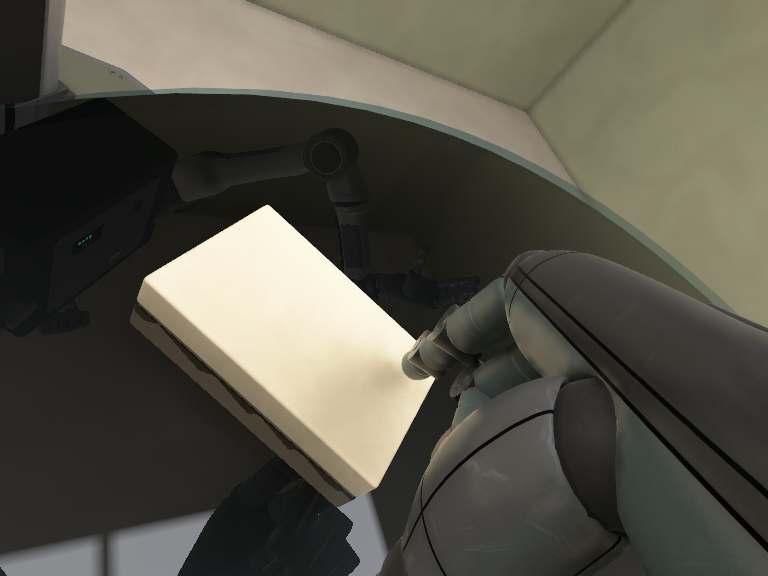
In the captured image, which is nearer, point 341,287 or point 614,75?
point 341,287

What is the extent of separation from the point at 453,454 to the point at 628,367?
37 mm

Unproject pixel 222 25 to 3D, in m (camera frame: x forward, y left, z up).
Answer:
(1.774, 0.608, 0.989)

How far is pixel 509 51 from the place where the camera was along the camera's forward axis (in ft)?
8.931

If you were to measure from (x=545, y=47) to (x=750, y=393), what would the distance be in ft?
10.559

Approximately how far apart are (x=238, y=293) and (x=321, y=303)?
4.5 centimetres

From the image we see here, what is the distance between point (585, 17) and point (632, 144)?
77.8cm

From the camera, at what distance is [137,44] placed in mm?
1454

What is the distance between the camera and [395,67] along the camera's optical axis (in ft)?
8.020

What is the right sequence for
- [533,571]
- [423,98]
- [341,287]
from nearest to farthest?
[533,571]
[341,287]
[423,98]

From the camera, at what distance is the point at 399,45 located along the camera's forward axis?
95.58 inches

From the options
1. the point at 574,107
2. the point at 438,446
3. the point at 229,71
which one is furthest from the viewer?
the point at 574,107

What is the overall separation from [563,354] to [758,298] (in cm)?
277.5

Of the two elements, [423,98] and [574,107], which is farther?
[574,107]

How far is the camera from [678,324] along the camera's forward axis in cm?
8.0

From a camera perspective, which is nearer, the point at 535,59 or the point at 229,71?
the point at 229,71

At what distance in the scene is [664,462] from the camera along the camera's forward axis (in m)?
0.065

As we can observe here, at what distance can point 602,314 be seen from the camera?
0.093m

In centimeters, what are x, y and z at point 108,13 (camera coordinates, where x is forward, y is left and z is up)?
(146.1, 85.4, 85.1)

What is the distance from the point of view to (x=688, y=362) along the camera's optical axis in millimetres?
72

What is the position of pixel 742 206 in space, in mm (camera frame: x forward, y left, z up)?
(2297, -1748, 397)

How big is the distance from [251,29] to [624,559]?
209.7 cm

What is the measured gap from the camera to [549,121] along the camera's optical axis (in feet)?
10.177
